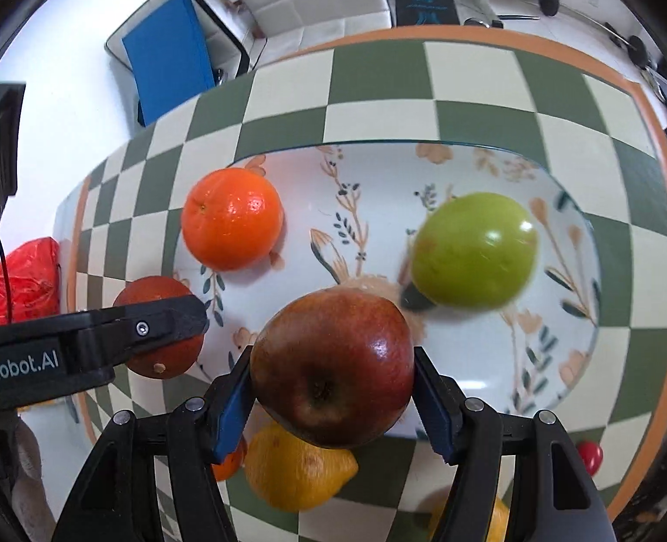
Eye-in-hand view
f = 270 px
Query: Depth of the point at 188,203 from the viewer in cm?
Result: Roughly 13.8 centimeters.
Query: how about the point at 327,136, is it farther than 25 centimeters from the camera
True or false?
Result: False.
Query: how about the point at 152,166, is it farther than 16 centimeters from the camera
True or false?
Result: True.
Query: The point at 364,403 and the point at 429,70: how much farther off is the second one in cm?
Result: Roughly 7.9 centimeters.
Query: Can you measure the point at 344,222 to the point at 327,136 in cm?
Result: Roughly 7.1 centimeters.
